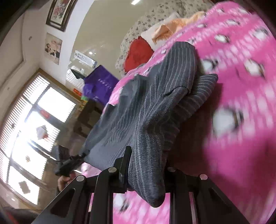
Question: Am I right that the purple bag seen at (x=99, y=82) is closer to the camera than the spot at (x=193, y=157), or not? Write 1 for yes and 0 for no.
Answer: 0

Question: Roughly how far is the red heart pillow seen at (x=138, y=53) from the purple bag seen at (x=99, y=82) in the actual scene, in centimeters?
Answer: approx. 43.2 centimeters

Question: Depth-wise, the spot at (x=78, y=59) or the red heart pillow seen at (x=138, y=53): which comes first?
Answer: the red heart pillow seen at (x=138, y=53)

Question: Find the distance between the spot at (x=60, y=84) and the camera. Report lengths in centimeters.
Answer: approx. 219.3 centimeters

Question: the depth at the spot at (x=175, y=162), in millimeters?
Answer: approx. 142 millimeters

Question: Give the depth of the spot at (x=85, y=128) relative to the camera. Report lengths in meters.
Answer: approx. 2.343 meters

